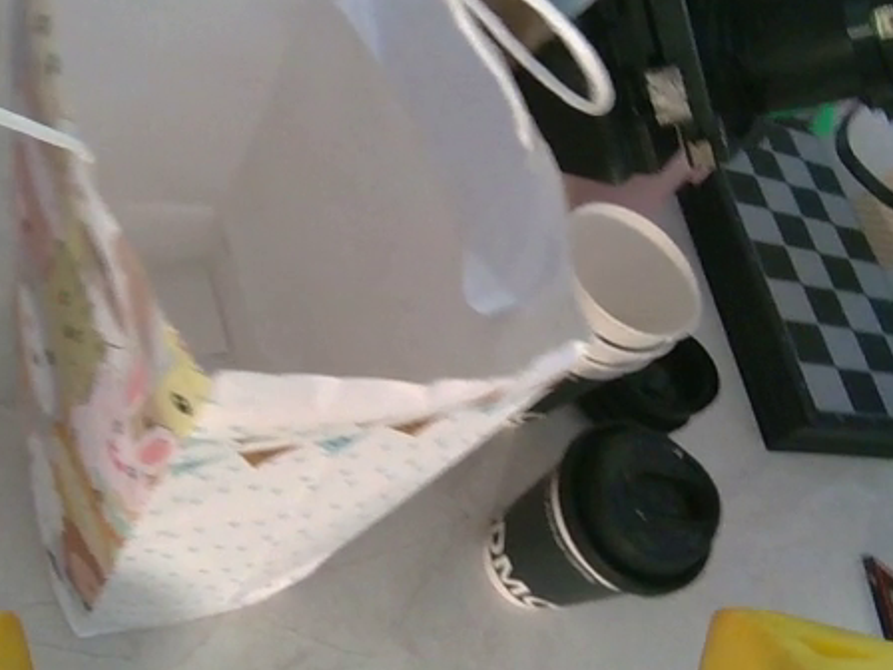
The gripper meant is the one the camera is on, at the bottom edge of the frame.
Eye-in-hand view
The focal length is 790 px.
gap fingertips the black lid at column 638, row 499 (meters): 0.32
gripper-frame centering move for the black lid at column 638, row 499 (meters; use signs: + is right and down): (0.13, 0.15)
